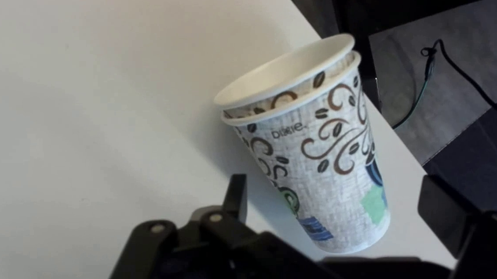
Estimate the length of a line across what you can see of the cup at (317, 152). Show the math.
Real span ≈ 13.8 cm
Opposite edges: (279, 58), (358, 250)
Span in pixels = √((358 - 279)² + (250 - 58)²) = 208 px
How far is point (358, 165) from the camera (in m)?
0.183
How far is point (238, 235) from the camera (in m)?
0.102
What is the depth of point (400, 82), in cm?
106.2
